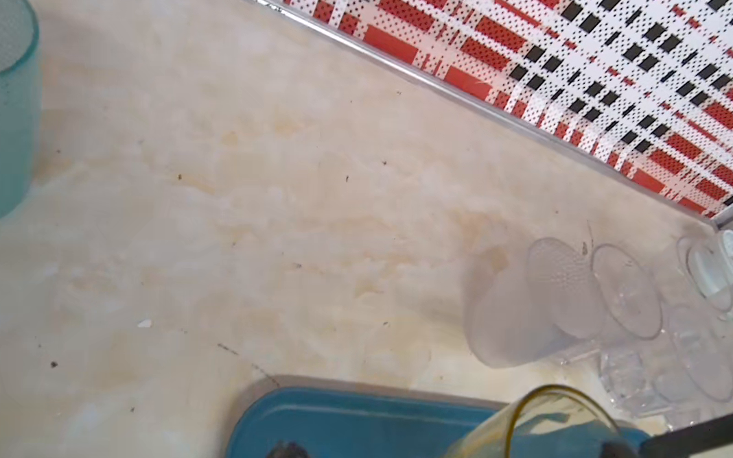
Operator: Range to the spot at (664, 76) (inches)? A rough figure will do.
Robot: 22in
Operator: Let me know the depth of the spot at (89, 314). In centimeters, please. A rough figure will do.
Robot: 29cm
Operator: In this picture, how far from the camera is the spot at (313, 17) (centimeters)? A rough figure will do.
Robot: 55cm
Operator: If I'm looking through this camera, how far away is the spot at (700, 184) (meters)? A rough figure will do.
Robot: 0.70m
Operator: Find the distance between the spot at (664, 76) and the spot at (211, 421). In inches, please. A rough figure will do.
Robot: 25in
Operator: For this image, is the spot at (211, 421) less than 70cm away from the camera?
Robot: yes
